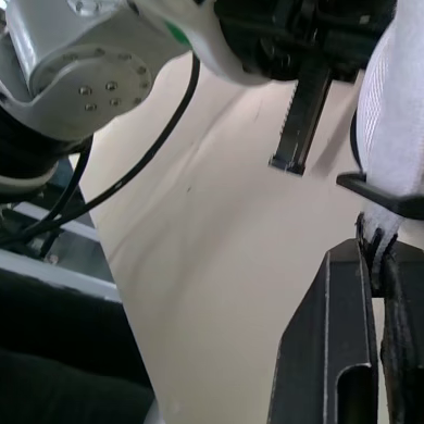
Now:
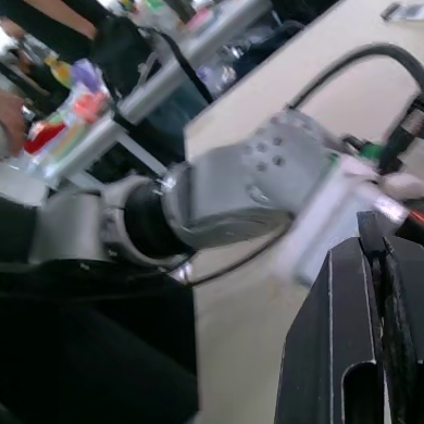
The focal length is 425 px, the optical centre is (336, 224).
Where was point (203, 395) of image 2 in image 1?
[135, 317]
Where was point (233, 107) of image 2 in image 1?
hidden
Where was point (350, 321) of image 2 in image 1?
on the gripper
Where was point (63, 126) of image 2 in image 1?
out of view
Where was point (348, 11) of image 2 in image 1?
out of view
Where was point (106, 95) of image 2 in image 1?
out of view
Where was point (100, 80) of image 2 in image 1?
out of view
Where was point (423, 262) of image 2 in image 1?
on the gripper
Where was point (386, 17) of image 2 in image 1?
out of view
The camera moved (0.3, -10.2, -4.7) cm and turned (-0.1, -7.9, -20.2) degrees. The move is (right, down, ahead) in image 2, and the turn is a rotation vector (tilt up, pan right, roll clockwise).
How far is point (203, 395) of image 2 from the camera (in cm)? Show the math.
In image 1: (135, 317)
Lens distortion: small
With the camera's turn undone = (135, 317) rotated by (0.1, 7.9, 20.2) degrees = (184, 250)
Parallax in y = 250 - 395 = -145 px
Pixels from centre = 250 - 224 = 26 px
Depth = (focal length · move down - pixels from centre · move ahead) / parallax = (425 · (-10.2) - 26 · (-4.7)) / (-145) = (-4335 - (-122.2)) / (-145) = -4212.8 / (-145) = 29.1 cm
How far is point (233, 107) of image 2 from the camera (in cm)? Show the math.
In image 1: hidden, so can't triangulate
Depth ≈ 60.7 cm
